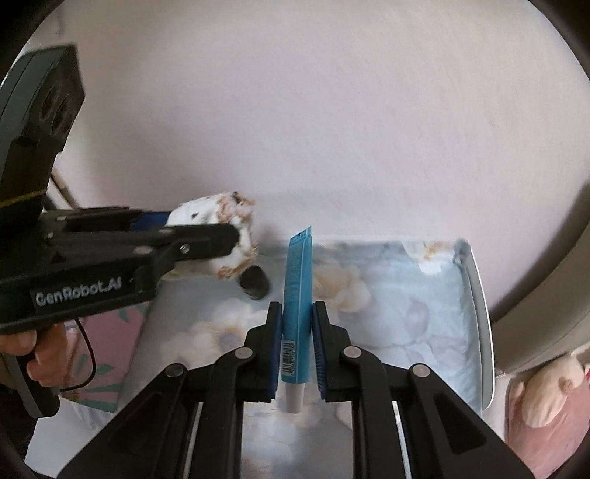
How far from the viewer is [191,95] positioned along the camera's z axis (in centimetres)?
15.5

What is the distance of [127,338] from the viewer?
0.811ft

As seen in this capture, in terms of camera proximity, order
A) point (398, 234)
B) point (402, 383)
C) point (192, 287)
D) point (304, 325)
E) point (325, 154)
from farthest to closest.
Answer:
1. point (192, 287)
2. point (398, 234)
3. point (325, 154)
4. point (304, 325)
5. point (402, 383)

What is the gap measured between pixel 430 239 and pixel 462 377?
0.525ft

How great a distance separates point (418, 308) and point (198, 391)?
236 millimetres

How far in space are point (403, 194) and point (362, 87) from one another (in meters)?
0.104

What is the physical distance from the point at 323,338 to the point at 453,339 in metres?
0.199

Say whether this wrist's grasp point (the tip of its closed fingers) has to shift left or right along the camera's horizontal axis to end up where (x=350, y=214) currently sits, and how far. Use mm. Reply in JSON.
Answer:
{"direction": "right", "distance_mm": 58}

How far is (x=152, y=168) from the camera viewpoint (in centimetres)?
23.2

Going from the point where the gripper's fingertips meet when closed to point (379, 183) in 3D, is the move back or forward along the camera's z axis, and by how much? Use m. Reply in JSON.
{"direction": "forward", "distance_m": 0.059}

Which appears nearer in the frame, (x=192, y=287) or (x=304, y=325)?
(x=304, y=325)

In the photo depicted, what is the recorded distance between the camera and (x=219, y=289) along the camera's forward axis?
0.291m

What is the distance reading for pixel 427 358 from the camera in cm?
18.6

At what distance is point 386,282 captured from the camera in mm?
251

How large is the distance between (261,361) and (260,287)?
182 millimetres

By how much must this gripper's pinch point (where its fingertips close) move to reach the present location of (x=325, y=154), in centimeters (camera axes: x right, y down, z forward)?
(2.7, -11.6, 5.2)

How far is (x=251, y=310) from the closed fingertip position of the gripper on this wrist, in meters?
0.149

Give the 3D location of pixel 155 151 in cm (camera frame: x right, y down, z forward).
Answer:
(-15.8, -11.0, 21.2)

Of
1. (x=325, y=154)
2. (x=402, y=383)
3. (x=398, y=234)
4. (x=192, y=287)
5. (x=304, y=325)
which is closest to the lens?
(x=402, y=383)

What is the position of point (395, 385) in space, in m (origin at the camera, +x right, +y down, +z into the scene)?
(0.035, 0.047, 0.061)

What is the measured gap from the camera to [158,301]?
300 mm

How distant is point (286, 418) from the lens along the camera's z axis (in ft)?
0.596

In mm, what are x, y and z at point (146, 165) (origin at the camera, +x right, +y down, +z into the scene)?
(-183, -102, 229)

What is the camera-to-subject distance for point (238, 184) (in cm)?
22.9

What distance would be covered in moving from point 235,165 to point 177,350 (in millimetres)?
239

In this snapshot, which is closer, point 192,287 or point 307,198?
point 307,198

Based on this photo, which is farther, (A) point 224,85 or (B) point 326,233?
(B) point 326,233
